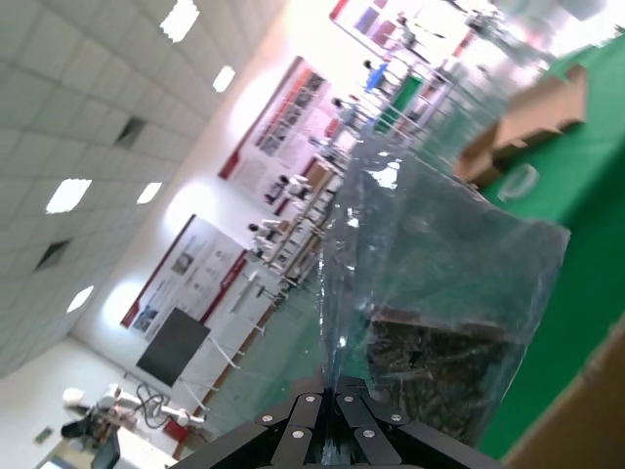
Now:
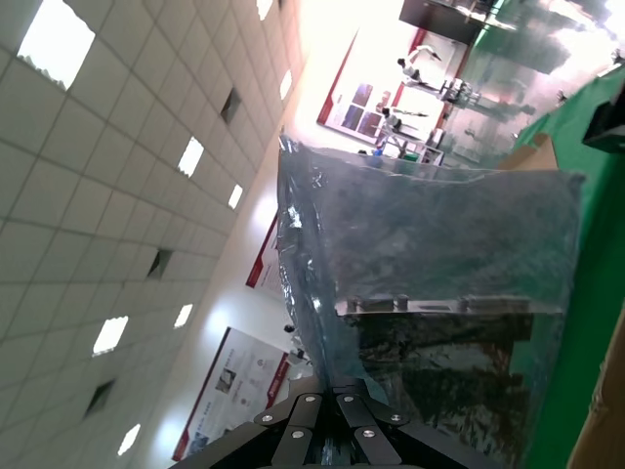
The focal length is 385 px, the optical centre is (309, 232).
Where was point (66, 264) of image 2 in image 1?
[23, 108]
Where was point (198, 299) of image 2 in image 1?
[167, 179]
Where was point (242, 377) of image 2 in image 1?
[199, 264]
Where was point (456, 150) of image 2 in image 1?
[464, 85]
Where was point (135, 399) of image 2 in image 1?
[89, 263]
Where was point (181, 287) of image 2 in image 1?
[150, 163]
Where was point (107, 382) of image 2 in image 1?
[62, 241]
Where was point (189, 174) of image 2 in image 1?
[175, 40]
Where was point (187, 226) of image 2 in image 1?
[166, 99]
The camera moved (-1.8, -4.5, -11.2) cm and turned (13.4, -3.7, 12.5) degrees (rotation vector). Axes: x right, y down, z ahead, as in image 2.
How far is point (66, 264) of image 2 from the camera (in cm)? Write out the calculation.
In image 1: (23, 108)
Lens distortion: small
Without the rotation = (23, 108) rotated by (-13.4, 3.7, -12.5) degrees = (58, 261)
Shift in x = 58 - 66 = -8 px, too small to triangulate
Depth by eye ≈ 402.8 cm
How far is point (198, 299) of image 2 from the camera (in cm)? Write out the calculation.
In image 1: (167, 179)
Lens distortion: small
Without the rotation = (167, 179) rotated by (-13.4, 3.7, -12.5) degrees = (196, 298)
Shift in x = 196 - 198 = -2 px, too small to triangulate
Depth by eye ≈ 814.4 cm
